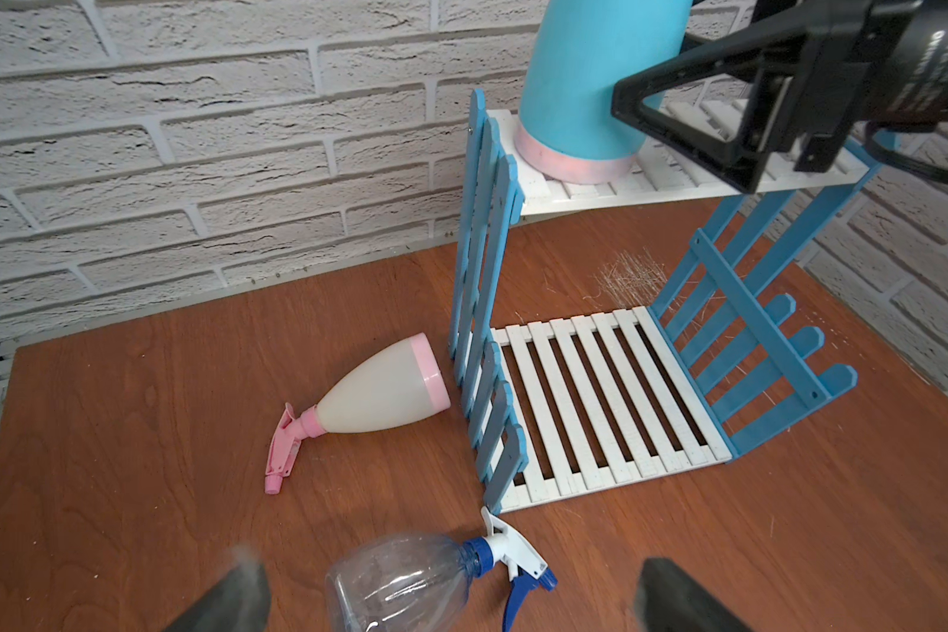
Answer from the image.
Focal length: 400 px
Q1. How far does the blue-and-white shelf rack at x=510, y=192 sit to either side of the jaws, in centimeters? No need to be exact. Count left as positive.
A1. -3

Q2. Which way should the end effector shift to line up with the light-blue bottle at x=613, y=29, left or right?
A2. right

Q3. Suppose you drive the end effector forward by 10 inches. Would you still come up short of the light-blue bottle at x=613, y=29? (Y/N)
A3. N.

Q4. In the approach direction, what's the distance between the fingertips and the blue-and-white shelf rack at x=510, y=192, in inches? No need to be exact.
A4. 8

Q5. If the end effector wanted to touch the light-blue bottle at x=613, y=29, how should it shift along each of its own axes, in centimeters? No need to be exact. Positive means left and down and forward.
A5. (-8, -13, 18)

